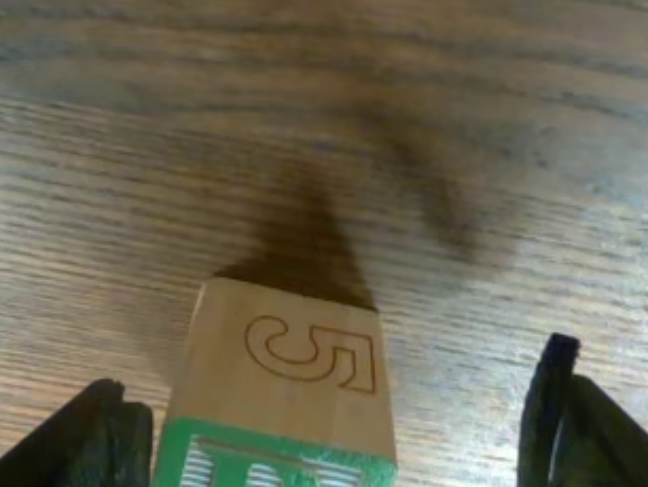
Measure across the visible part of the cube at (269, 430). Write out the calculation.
Actual size ≈ 3.0 cm
Opposite edges: (168, 411), (394, 455)
Apparent size = sqrt((394 - 168)^2 + (455 - 411)^2) = 230 px
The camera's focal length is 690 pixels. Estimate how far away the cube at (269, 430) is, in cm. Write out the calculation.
Depth = focal length * actual size / apparent size = 690 * 3.0 / 230 = 9.0 cm
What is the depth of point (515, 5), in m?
0.090
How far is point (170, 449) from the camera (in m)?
0.088
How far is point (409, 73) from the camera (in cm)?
9.5
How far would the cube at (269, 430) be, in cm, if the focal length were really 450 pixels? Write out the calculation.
Depth = focal length * actual size / apparent size = 450 * 3.0 / 230 = 5.9 cm
